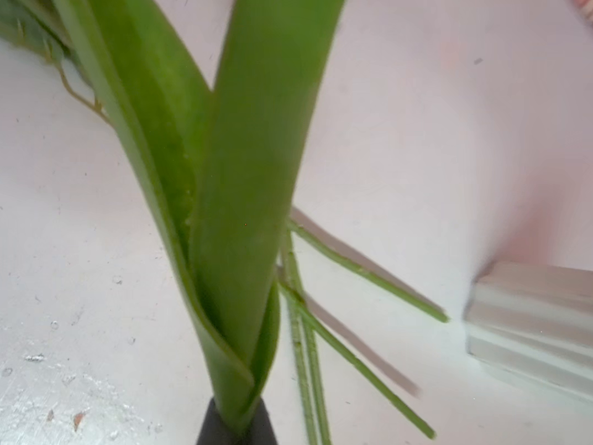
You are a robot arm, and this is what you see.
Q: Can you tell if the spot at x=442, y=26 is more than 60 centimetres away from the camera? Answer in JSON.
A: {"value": false}
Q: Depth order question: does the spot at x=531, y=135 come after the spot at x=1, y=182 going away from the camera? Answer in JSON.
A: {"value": true}
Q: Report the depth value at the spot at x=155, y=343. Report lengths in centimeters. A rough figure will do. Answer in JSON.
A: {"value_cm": 18}
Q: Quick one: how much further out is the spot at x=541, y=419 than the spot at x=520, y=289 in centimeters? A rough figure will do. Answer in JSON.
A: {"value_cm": 7}
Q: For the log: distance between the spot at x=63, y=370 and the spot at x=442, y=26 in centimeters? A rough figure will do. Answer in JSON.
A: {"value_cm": 30}
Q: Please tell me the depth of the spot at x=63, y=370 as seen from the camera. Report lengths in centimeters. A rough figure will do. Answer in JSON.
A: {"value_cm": 16}
